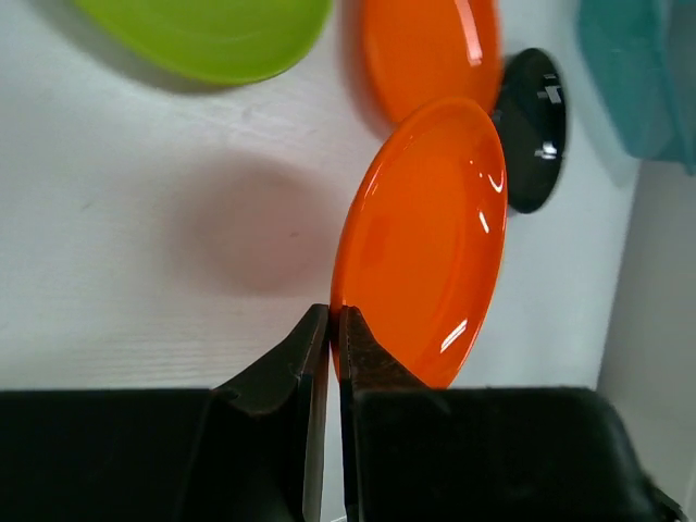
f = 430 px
what is distance of pixel (240, 273) to the camera
Report lengths in cm.
23.6 cm
How far is the orange plate near (430, 233) from where the picture was taken (cm)?
20.7 cm
Is the countertop near (132, 273) further away from the camera than pixel (404, 39)? (yes/no)
no
